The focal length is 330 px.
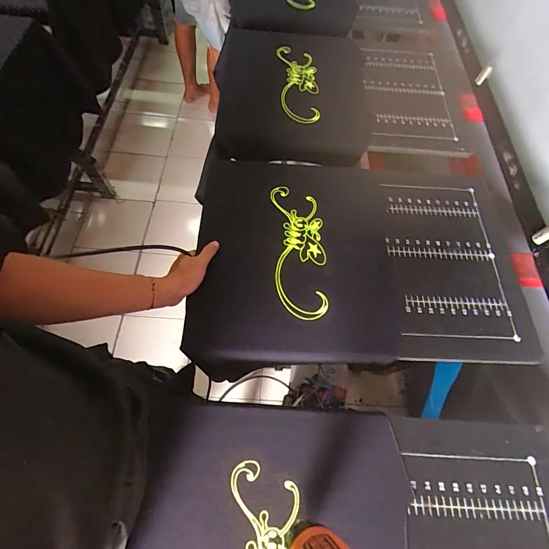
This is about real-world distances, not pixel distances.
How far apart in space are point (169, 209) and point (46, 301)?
1.513 meters

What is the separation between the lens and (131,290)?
0.497m

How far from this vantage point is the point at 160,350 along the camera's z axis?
4.929 ft

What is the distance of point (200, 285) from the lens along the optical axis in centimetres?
57.3

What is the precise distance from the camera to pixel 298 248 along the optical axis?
0.616 metres

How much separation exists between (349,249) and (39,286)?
0.482 m

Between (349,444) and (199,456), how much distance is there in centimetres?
21.1

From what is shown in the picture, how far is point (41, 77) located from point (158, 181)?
2.741 feet

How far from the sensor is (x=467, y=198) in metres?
0.674

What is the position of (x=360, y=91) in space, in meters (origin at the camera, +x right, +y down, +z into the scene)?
(0.220, -0.470, 0.817)

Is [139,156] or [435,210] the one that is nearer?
[435,210]

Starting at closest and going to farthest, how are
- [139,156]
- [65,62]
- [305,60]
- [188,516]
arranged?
1. [188,516]
2. [305,60]
3. [65,62]
4. [139,156]

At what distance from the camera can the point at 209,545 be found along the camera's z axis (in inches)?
16.70

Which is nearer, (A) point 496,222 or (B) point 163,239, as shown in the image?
(A) point 496,222

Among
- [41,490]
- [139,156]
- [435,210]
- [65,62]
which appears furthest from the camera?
[139,156]

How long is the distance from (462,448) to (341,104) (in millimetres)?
753

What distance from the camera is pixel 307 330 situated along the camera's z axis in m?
0.546

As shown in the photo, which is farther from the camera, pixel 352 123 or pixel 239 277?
pixel 352 123

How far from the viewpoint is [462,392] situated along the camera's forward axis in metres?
0.947

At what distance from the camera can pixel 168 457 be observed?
45.3 centimetres

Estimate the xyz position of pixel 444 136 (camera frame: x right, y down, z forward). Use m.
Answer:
(0.403, -0.327, 0.752)

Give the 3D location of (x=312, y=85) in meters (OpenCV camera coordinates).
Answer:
(0.098, -0.484, 0.816)

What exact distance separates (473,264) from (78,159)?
1731 millimetres
